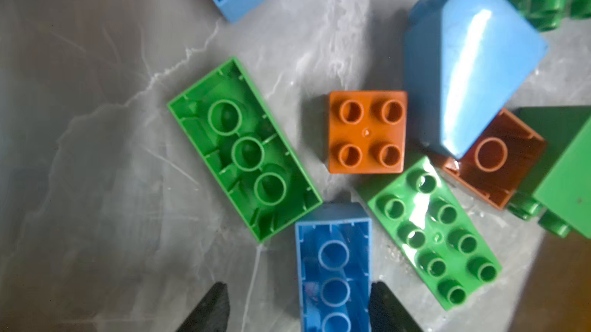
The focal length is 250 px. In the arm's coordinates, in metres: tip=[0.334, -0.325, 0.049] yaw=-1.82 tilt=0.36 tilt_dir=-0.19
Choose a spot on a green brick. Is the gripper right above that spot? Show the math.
Green brick: pixel (221, 112)
Spot straight below the gripper: (300, 274)
Error right in the picture ≈ -0.032 m
Error up in the picture ≈ 0.065 m
Picture right, in the arm's axes = (cos(yaw), sin(yaw)) = (cos(-1.82), sin(-1.82)) = (-0.247, -0.969)
Picture up, in the arm's axes = (-sin(yaw), cos(yaw)) = (0.969, -0.247)
Move = error right × picture right + error up × picture up = -0.032 × (-0.247, -0.969) + 0.065 × (0.969, -0.247) = (0.071, 0.015) m
Target = tip + move = (0.334, -0.325) + (0.071, 0.015) = (0.405, -0.310) m
Distance to move = √(0.071² + 0.015²) = 0.073 m
Lined up (within 0.02 m)? 0.073 ≥ 0.02, so no
